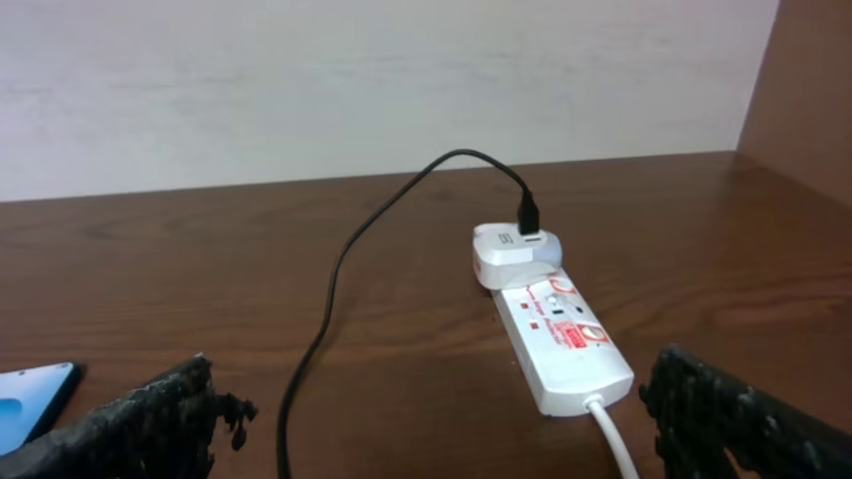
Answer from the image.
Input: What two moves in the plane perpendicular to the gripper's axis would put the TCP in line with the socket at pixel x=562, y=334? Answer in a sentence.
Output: The in-plane displacement from the gripper axis to the socket at pixel x=562, y=334 amounts to 9.8 centimeters right and 11.7 centimeters down.
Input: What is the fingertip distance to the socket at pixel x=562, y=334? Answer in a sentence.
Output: The socket at pixel x=562, y=334 lies roughly 23.4 centimeters from the fingertips.
